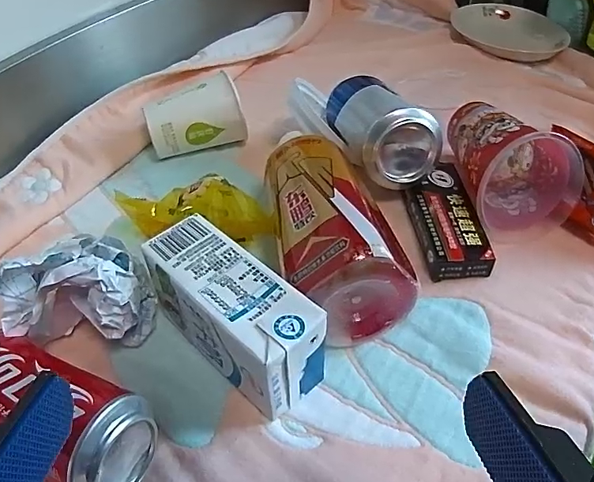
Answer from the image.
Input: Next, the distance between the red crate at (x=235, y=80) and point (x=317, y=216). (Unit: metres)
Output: not found
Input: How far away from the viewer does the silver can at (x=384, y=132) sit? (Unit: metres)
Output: 0.329
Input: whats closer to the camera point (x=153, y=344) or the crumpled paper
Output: crumpled paper
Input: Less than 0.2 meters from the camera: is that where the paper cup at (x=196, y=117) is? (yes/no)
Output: no
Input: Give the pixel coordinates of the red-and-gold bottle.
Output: (x=336, y=243)
